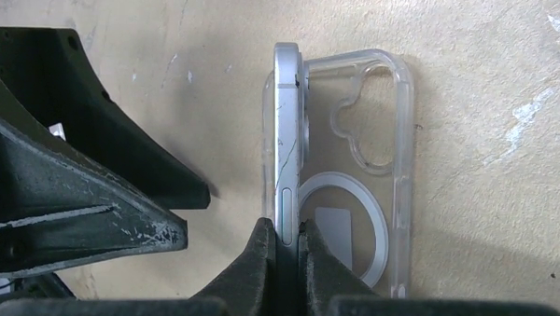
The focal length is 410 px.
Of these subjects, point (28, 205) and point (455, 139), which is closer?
point (455, 139)

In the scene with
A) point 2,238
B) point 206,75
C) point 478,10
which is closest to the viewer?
point 478,10

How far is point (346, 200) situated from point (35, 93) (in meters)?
0.16

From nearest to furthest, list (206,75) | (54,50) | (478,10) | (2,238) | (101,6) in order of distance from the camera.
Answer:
(478,10)
(2,238)
(54,50)
(206,75)
(101,6)

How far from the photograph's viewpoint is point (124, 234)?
7.10 inches

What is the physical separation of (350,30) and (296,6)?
1.35 inches

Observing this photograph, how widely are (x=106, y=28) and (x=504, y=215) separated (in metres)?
0.32

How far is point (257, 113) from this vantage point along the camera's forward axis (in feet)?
0.70

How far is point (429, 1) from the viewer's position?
0.15 m

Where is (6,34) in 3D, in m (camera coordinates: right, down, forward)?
(-0.126, -0.057, 0.194)

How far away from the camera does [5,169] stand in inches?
6.76

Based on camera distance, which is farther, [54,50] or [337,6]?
[54,50]

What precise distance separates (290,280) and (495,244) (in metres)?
0.08

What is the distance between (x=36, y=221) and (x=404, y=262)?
0.507 feet

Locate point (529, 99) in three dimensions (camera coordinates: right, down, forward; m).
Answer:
(0.079, -0.019, 0.127)

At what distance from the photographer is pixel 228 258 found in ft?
0.76

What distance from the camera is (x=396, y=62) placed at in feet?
0.52

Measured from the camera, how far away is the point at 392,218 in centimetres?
16.0

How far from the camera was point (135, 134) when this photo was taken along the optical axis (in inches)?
8.64

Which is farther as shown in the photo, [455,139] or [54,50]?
[54,50]

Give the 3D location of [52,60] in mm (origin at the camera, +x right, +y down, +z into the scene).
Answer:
(-115, -49, 212)

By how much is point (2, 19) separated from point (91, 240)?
1.616 feet

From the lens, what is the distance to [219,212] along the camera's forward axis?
0.24m
